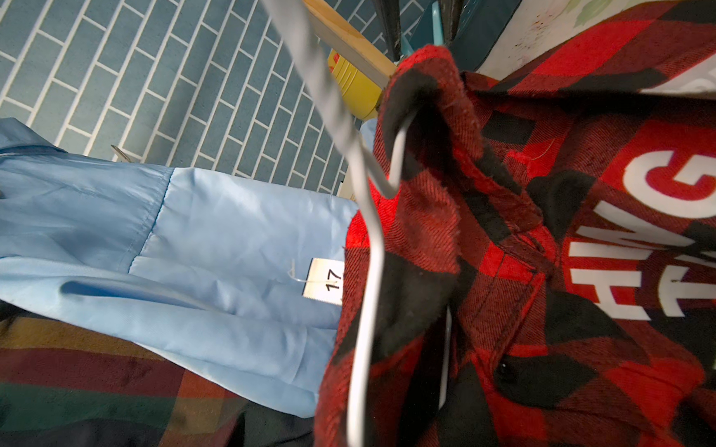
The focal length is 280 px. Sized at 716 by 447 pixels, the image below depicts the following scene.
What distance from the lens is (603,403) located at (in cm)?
11.6

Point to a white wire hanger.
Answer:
(374, 236)

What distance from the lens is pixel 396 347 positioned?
6.7 centimetres

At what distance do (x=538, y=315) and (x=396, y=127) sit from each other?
0.402 ft

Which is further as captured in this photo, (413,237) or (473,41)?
(473,41)

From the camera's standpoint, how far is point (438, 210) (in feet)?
0.270

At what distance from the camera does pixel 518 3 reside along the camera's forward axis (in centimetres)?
42.6

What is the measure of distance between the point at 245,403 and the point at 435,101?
32.0cm

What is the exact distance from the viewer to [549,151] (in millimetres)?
166

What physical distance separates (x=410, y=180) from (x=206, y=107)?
68.2 centimetres

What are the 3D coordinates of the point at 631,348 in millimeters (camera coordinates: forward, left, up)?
(131, -128, -55)

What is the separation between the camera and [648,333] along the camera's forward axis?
0.449ft

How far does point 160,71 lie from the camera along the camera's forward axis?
1.881 feet

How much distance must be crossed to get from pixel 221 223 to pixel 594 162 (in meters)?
0.300

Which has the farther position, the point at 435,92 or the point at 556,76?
the point at 556,76

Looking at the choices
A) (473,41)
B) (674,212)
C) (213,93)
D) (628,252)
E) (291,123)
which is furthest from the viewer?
(291,123)

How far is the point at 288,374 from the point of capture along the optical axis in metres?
0.174

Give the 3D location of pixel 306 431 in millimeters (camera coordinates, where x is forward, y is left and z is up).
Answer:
(261, 52, -194)

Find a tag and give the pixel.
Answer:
[327, 281]
